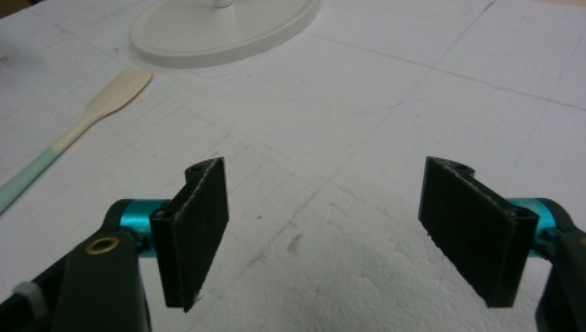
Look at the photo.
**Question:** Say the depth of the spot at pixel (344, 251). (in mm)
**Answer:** About 138 millimeters

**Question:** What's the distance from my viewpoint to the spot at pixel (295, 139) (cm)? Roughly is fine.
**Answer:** About 19 centimeters

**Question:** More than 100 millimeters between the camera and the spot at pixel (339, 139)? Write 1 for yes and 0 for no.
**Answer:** 1

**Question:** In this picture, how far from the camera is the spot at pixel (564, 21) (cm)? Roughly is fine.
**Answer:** About 23 centimeters

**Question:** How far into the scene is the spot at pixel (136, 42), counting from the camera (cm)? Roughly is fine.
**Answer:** About 30 centimeters

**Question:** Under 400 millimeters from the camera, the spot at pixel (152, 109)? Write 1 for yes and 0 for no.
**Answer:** 1

